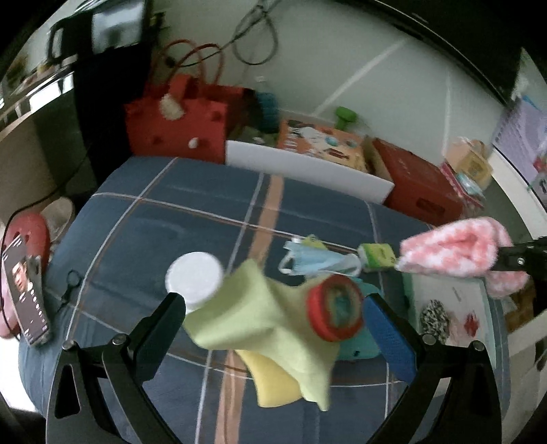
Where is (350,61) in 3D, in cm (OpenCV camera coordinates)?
(24.6, -54.6, 46.1)

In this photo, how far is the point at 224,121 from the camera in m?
0.39

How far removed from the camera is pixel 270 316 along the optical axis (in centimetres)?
14.6

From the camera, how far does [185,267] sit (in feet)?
0.55

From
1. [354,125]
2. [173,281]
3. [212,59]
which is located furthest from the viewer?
[354,125]

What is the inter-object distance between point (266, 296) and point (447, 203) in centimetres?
69.2

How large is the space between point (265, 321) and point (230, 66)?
0.72 meters

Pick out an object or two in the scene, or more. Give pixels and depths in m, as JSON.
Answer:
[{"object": "blue face mask", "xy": [314, 261], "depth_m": 0.264}, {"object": "small green packet", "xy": [378, 254], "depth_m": 0.315}, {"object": "plaid-covered table", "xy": [191, 218], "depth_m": 0.315}, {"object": "white-capped bottle", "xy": [194, 278], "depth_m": 0.162}, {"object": "light green cloth", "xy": [259, 324], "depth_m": 0.144}, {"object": "yellow sponge", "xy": [274, 386], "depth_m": 0.174}]

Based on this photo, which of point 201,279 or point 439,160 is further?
point 439,160

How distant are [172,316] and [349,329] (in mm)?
132

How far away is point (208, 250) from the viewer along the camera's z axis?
287 millimetres

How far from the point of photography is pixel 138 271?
0.796ft

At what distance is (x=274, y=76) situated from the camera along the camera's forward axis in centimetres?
53.7

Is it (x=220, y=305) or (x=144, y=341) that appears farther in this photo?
(x=220, y=305)

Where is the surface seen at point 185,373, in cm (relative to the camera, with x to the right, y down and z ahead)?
(-9.8, 15.7, 18.5)

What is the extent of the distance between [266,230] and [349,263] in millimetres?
146

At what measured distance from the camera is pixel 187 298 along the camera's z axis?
15.0 centimetres

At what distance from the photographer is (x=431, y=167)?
623 mm
